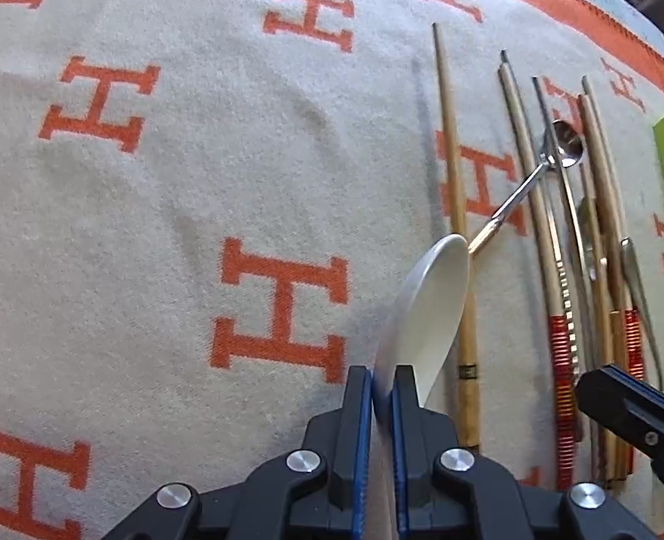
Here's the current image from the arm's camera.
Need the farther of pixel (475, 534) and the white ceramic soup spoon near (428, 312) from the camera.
The white ceramic soup spoon near (428, 312)
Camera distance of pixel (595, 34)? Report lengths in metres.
0.280 metres
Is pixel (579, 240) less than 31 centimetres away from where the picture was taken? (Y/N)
Y
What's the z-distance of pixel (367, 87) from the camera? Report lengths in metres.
0.183 metres
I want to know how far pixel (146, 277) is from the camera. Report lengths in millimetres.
135 millimetres
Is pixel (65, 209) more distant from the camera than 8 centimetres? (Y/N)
Y
